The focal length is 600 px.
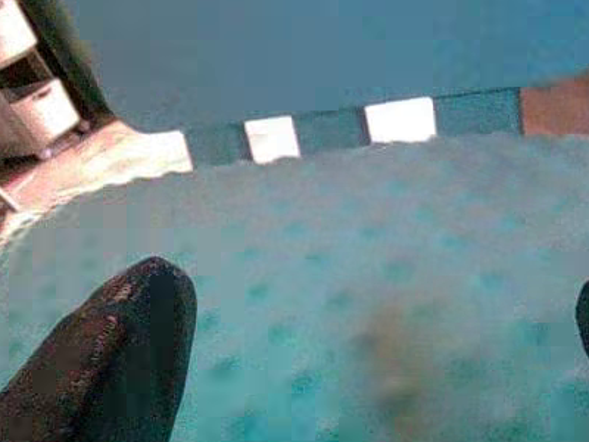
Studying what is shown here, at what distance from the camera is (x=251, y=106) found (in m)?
0.374

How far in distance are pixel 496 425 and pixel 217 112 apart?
0.979 ft

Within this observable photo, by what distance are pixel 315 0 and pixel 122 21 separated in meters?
0.140

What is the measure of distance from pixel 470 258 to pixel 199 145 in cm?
26.9

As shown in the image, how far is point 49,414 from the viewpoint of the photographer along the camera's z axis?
0.210ft

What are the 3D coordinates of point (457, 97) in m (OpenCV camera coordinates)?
(0.086, -0.064, 0.313)

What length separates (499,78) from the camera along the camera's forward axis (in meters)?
0.289

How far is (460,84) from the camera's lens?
0.300 m

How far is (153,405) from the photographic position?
8.4 centimetres

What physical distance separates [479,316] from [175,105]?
0.970ft

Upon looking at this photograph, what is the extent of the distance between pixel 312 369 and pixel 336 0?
0.730 ft

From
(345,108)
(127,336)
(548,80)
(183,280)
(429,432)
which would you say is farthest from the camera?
(345,108)

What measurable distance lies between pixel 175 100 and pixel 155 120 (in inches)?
0.98

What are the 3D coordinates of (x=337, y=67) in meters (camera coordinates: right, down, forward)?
(0.024, -0.084, 0.332)

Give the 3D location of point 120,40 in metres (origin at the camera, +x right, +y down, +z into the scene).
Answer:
(-0.112, -0.116, 0.402)

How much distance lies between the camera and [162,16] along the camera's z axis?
37.8cm

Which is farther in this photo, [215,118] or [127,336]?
[215,118]

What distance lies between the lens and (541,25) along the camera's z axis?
0.893ft

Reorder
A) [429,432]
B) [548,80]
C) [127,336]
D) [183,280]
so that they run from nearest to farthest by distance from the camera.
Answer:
[127,336]
[183,280]
[429,432]
[548,80]

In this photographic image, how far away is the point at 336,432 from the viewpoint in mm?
141

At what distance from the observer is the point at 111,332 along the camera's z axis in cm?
7.6

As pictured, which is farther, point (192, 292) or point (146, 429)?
point (192, 292)
